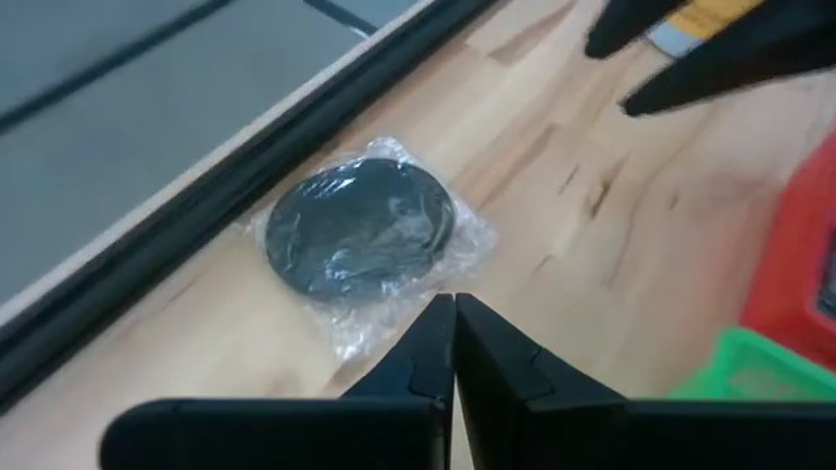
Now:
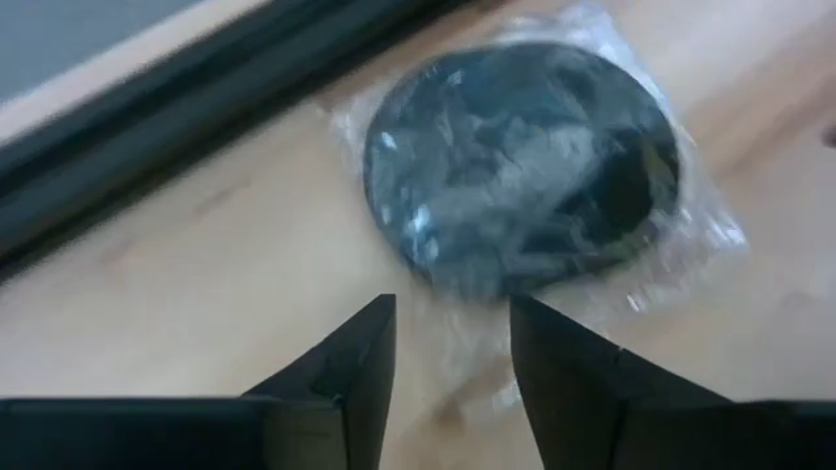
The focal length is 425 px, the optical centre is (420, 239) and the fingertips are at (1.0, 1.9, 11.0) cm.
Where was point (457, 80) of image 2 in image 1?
[313, 190]
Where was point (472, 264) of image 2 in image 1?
[362, 283]
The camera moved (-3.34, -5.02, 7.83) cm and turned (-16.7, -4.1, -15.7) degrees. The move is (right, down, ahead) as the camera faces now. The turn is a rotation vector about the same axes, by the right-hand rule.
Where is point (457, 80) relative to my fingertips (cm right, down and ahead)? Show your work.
In image 1: (313, 190)
Lens distortion: small
Without the rotation = (313, 190) rotated by (16.7, 4.1, 15.7) degrees = (373, 33)
Shift in x = 373 − 457 = -84 px
Pixels from centre = 373 − 420 = -47 px
Depth = (focal length × move right − pixels from centre × move ahead) / shift = (425 × (-3.34) − (-47) × 7.83) / (-84) = (-1419.5 − (-368.01)) / (-84) = -1051.49 / (-84) = 12.5 cm
Right of the camera = (x − centre x) × depth / focal length = (457 − 420) × 12.5 / 425 = 1.1 cm
Down from the camera = (y − centre y) × depth / focal length = (80 − 239) × 12.5 / 425 = -4.7 cm
Offset = (right, down, depth) − fingertips = (1.1, -4.7, 12.5) − (1.0, 1.9, 11.0) = (0.1, -6.6, 1.5) cm
Between the fingers? no
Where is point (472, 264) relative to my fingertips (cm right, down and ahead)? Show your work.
In image 1: (362, 283)
Lens distortion: small
Without the rotation = (362, 283) rotated by (16.7, 4.1, 15.7) degrees = (399, 146)
Shift in y = 146 − 264 = -118 px
Pixels from centre = 146 − 239 = -93 px
Depth = (focal length × move down − pixels from centre × move ahead) / shift = (425 × (-5.02) − (-93) × 7.83) / (-118) = (-2133.5 − (-728.19)) / (-118) = -1405.31 / (-118) = 11.9 cm
Right of the camera = (x − centre x) × depth / focal length = (472 − 420) × 11.9 / 425 = 1.5 cm
Down from the camera = (y − centre y) × depth / focal length = (264 − 239) × 11.9 / 425 = 0.7 cm
Offset = (right, down, depth) − fingertips = (1.5, 0.7, 11.9) − (1.0, 1.9, 11.0) = (0.5, -1.2, 0.9) cm
Between the fingers? maybe
